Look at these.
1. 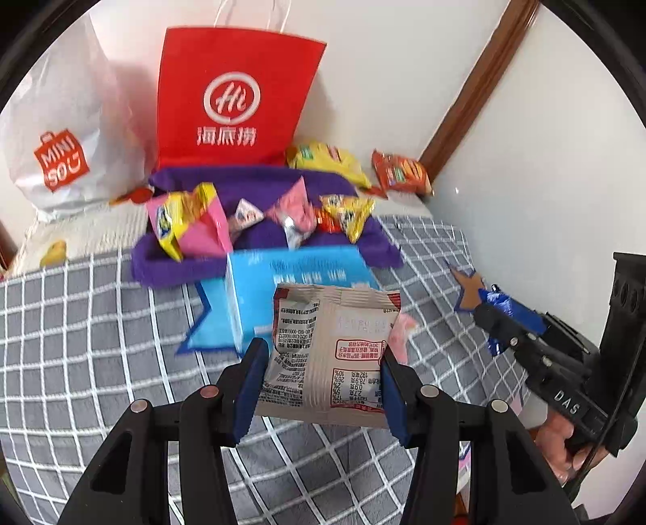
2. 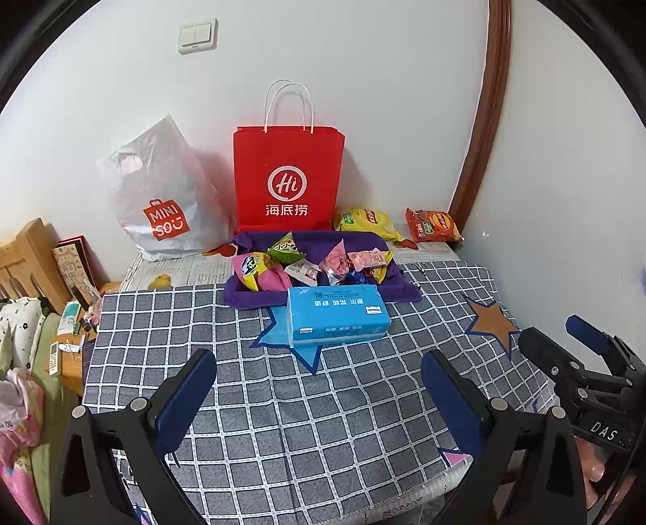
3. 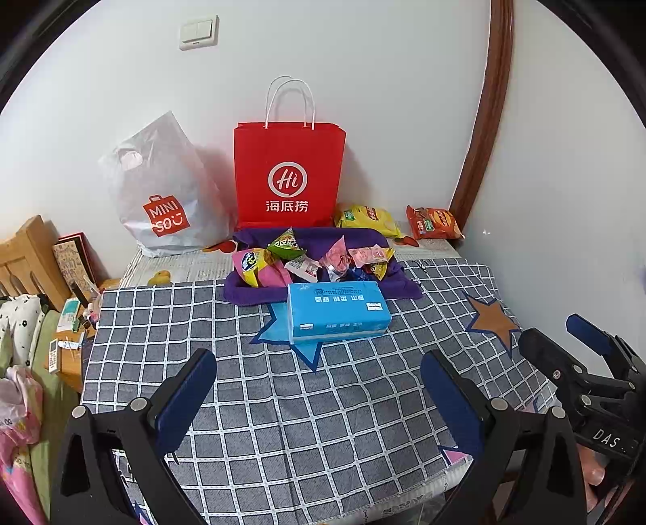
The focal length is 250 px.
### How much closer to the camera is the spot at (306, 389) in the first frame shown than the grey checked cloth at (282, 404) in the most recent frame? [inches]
8.3

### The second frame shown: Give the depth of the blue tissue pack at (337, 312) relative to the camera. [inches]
14.8

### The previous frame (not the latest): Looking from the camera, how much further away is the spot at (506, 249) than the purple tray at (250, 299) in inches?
6.4

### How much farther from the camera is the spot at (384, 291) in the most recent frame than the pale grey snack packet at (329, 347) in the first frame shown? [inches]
14.4

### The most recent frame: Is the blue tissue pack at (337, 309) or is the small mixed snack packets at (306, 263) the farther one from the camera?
small mixed snack packets

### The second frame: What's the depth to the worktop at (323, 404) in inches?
12.4

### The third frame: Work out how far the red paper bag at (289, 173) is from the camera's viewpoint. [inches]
19.4

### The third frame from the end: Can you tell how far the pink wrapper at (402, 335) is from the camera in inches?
11.3

